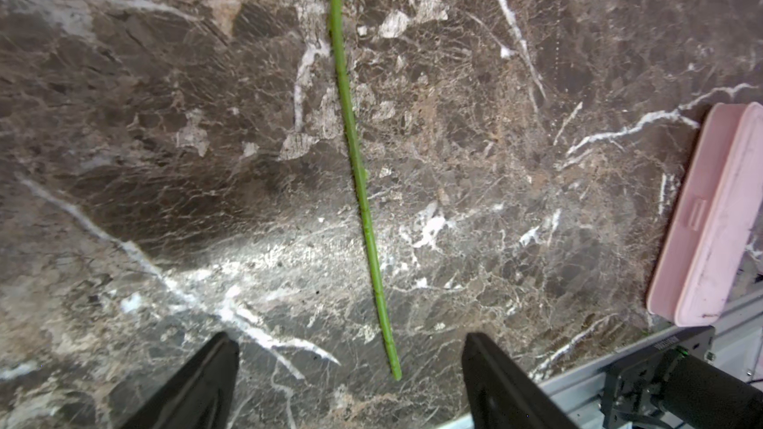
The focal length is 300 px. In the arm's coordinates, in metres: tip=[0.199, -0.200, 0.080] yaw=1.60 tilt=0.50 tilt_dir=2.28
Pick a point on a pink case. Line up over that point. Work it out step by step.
Pink case: at (698, 295)
Going straight down, the gripper lands at: (298, 259)
Error right in the picture ≈ 0.371 m
Error up in the picture ≈ -0.084 m
Picture right, in the arm's axes = (cos(yaw), sin(yaw)) = (cos(1.60), sin(1.60)) = (-0.029, 1.000)
Picture up, in the arm's axes = (-sin(yaw), cos(yaw)) = (-1.000, -0.029)
Move = error right * picture right + error up * picture up = 0.371 * (-0.029, 1.000) + (-0.084) * (-1.000, -0.029) = (0.073, 0.373) m
New position = tip + move = (0.199, -0.200) + (0.073, 0.373) = (0.272, 0.173) m
Length of the move = sqrt(0.073^2 + 0.373^2) = 0.380 m
Lined up already (within 0.02 m)? 0.380 >= 0.02, so no
